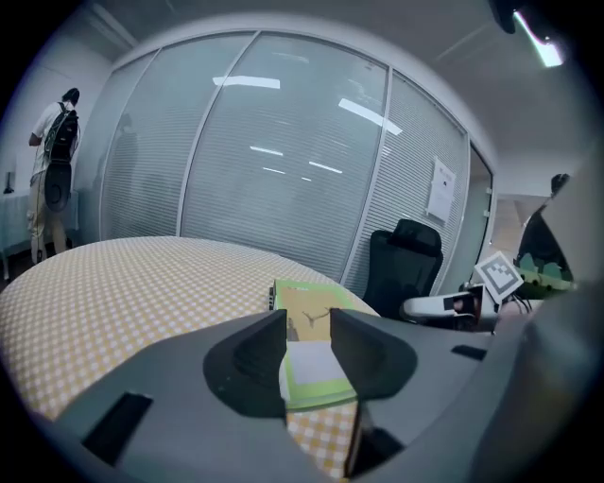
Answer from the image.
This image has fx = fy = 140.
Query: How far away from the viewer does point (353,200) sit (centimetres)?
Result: About 81 cm
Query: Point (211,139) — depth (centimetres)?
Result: About 64 cm
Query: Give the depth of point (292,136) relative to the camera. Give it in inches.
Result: About 27 in
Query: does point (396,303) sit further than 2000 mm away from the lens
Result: Nope
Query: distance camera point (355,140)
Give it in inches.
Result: About 29 in
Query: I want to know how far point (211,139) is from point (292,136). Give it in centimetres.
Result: About 48 cm
